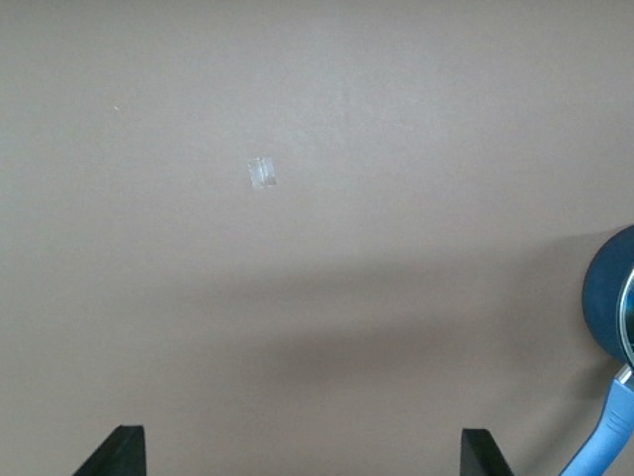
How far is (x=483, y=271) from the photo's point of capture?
0.55 meters

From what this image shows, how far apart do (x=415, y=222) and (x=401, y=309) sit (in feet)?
0.30

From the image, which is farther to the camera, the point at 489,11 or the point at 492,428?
the point at 492,428

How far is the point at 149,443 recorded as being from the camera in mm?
577

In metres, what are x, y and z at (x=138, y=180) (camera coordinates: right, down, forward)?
(-0.181, -0.059, 0.550)

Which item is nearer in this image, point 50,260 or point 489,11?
point 489,11

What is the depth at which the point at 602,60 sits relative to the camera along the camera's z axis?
1.709ft

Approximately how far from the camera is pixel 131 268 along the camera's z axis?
56.0cm

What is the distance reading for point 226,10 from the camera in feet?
1.74

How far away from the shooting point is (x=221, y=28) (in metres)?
0.53

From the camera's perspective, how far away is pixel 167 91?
540 millimetres

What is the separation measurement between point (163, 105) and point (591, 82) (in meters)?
0.43

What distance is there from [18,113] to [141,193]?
5.76 inches

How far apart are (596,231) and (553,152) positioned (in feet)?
0.31

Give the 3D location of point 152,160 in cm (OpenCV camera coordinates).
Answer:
(-16.6, -7.8, 54.8)

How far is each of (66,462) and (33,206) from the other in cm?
27.7

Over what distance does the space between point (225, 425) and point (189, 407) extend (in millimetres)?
43

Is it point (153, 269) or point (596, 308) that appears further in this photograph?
point (153, 269)

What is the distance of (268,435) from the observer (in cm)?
57.2

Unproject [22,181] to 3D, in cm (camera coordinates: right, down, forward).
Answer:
(-30.0, -5.8, 55.5)

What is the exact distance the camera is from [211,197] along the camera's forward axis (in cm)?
54.9
